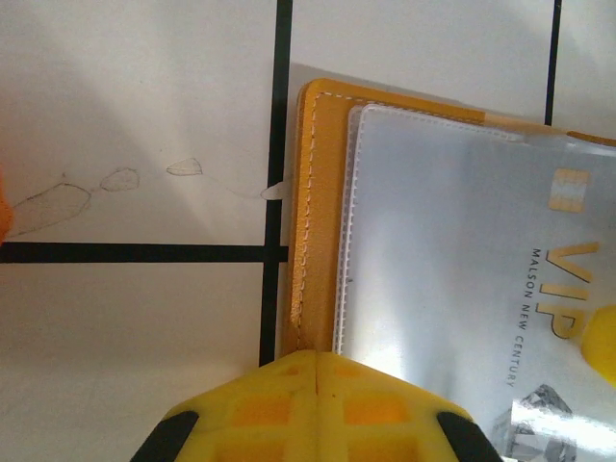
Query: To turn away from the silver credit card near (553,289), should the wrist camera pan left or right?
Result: left
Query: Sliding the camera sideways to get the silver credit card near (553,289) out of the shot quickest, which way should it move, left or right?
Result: left
